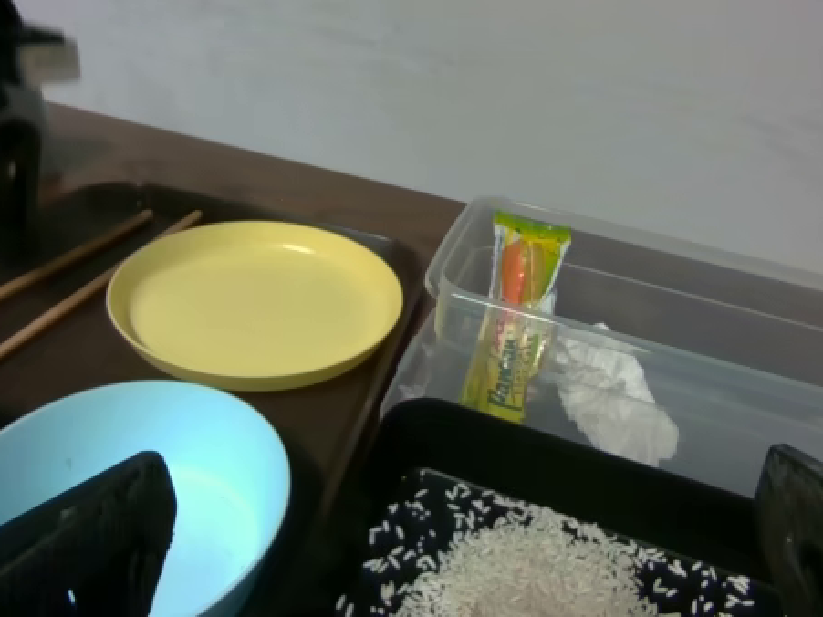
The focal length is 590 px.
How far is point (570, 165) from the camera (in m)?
0.579
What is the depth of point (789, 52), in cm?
49.2
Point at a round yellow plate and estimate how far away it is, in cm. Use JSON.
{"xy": [258, 303], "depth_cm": 40.4}
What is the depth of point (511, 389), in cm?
31.9
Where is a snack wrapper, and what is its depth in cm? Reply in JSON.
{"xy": [533, 241], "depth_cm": 35.6}
